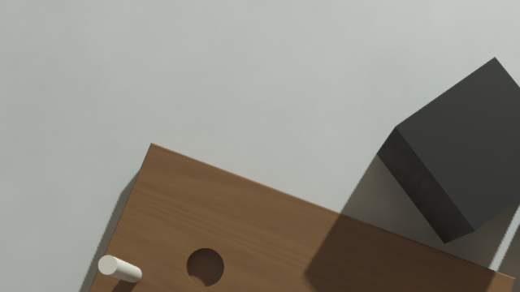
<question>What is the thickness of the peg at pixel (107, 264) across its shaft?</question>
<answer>0.6 cm.</answer>
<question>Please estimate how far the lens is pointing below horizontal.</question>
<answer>77°.</answer>
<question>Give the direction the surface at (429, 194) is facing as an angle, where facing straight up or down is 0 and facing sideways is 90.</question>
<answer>90°.</answer>
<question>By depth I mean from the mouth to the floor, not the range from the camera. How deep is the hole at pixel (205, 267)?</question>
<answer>0.6 cm.</answer>
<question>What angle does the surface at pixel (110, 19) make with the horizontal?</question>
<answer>0°.</answer>
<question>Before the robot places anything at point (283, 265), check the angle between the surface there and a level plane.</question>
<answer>0°.</answer>
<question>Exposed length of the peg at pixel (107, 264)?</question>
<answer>4.7 cm.</answer>
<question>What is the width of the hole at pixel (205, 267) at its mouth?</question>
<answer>1.3 cm.</answer>
